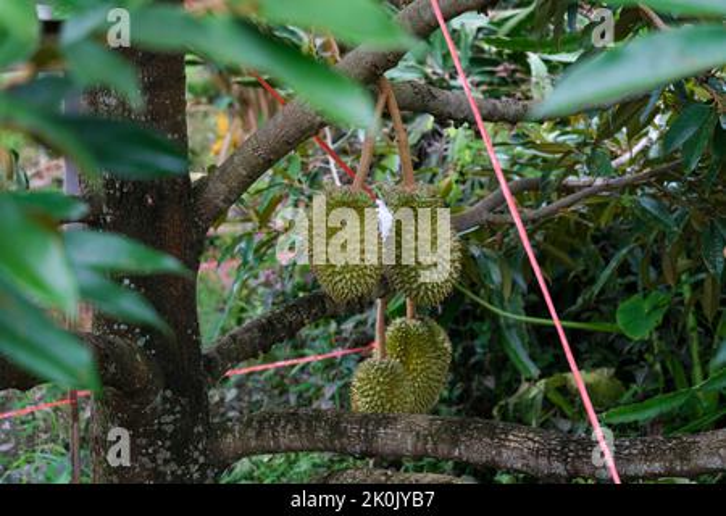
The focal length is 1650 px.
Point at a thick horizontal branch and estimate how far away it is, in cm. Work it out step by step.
Location: (325, 307)
Opposite edges: (205, 362), (676, 162)
Size in pixels = √((676 - 205)² + (362 - 162)²) = 512 px
True size ≈ 100.1 cm
Distance = focal length · true size / size in pixels = 1650 · 100.1 / 512 = 322.6 cm
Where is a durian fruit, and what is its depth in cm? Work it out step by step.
Location: (421, 270)
Opposite edges: (410, 191), (431, 305)
Size in pixels = √((431 - 410)² + (305 - 191)²) = 116 px
True size ≈ 21.5 cm
Distance = focal length · true size / size in pixels = 1650 · 21.5 / 116 = 305.8 cm
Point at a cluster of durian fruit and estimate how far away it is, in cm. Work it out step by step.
Location: (405, 336)
Opposite edges: (389, 189), (407, 411)
Size in pixels = √((407 - 389)² + (411 - 189)²) = 223 px
True size ≈ 44.0 cm
Distance = focal length · true size / size in pixels = 1650 · 44.0 / 223 = 325.6 cm
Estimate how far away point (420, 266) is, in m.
3.032
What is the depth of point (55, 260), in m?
1.582
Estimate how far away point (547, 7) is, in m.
2.993
